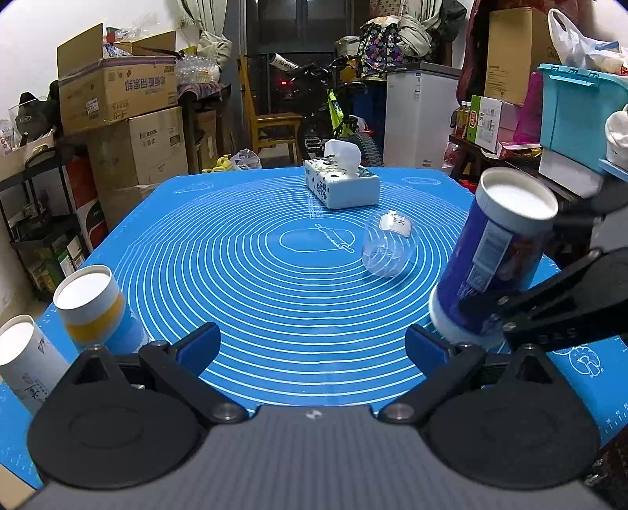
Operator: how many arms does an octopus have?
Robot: an octopus has eight arms.
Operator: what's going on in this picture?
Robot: a gripper with black and blue fingers is over a blue mat holding a tissue box, a clear plastic item and a few containers, in a cluttered room.
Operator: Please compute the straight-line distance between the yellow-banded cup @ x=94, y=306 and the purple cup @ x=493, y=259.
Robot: 25.3 centimetres.
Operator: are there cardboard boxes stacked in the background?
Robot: yes, on the left
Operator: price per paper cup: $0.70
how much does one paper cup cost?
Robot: one paper cup costs $0.70.
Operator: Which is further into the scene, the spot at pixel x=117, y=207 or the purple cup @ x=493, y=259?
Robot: The spot at pixel x=117, y=207.
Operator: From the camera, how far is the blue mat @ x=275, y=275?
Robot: 30.5 centimetres.
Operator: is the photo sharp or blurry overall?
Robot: mostly sharp
